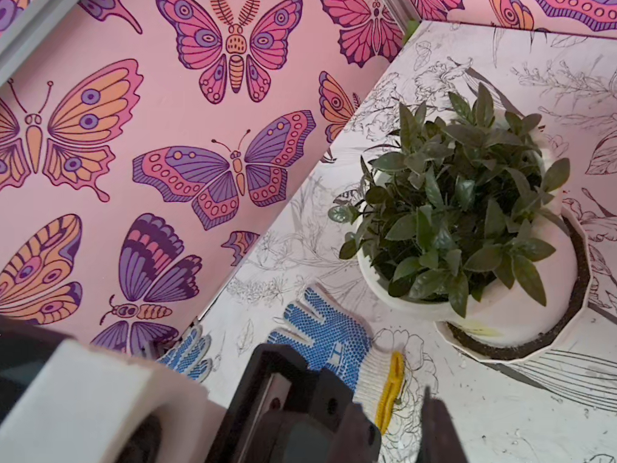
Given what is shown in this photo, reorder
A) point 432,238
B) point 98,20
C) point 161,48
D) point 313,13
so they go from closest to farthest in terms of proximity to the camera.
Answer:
point 432,238
point 98,20
point 161,48
point 313,13

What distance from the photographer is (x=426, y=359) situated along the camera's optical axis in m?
0.411

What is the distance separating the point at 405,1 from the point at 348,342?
57.2 cm

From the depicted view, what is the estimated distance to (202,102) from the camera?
673 mm

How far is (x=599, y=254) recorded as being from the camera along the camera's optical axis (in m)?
0.328

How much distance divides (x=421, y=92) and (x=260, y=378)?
53.7cm

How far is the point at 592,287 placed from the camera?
32.2cm

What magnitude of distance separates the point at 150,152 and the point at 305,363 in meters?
0.579

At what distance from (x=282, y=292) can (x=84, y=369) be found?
0.535 meters

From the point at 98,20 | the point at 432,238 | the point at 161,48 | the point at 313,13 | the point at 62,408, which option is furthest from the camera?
the point at 313,13

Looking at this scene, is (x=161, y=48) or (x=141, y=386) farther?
(x=161, y=48)

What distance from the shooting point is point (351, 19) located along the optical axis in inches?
27.90

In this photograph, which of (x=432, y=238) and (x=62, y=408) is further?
(x=432, y=238)

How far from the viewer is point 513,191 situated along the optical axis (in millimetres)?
244

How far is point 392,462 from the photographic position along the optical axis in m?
0.394

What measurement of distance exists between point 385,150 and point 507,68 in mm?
202

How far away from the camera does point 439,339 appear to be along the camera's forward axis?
1.340ft

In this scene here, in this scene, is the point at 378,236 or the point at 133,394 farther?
the point at 378,236

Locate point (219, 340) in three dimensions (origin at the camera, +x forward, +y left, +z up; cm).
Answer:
(67.3, 12.4, -15.0)

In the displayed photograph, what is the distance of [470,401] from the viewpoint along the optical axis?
36.2cm

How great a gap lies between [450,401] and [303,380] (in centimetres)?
26.3

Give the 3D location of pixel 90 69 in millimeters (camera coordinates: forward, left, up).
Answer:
(604, 282, 206)

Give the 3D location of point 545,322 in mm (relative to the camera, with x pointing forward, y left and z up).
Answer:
(318, -198, -73)
